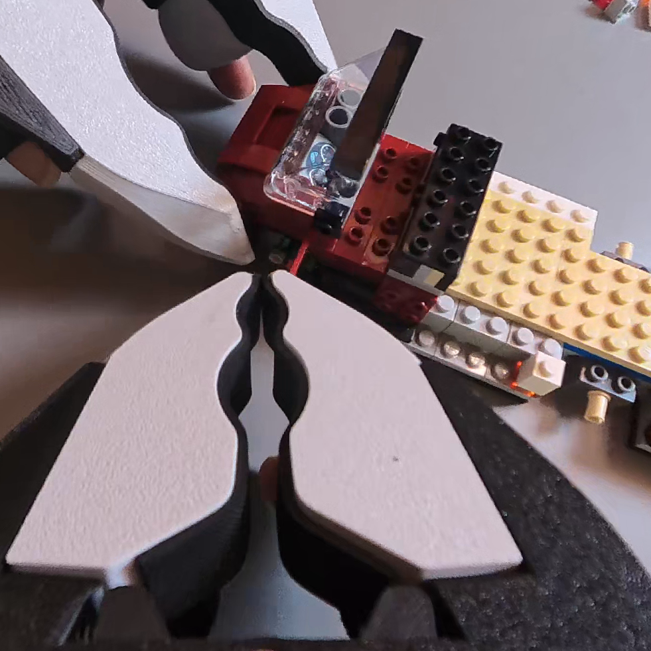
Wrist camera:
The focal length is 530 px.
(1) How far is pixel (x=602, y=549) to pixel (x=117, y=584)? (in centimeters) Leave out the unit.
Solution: 5.9
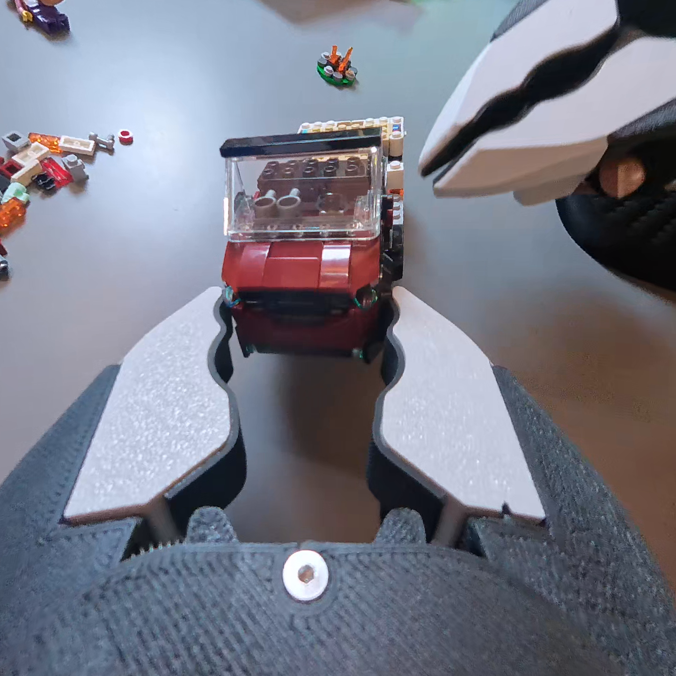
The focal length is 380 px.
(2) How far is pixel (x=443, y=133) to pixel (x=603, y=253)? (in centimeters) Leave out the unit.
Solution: 21.2
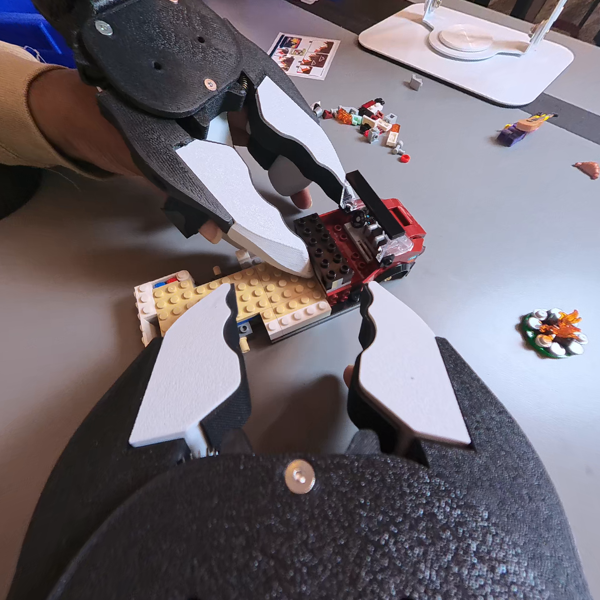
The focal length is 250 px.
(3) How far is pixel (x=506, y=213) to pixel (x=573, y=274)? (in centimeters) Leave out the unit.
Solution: 6.4
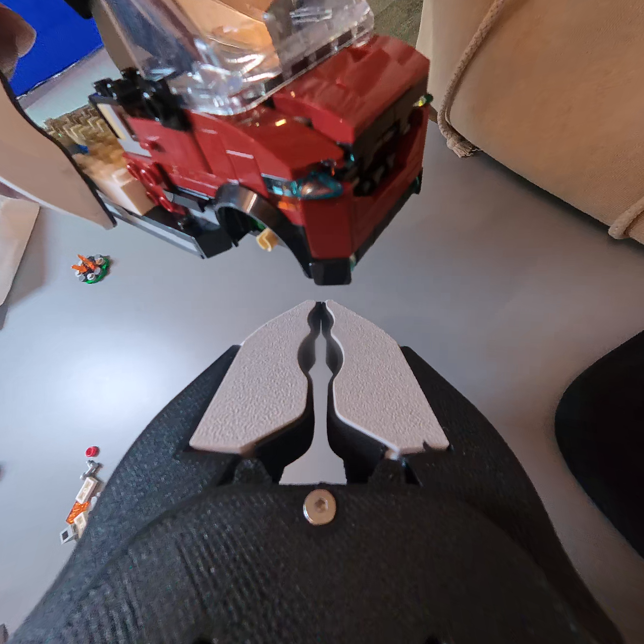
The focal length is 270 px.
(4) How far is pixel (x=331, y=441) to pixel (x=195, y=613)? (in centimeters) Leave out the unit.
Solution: 4.3
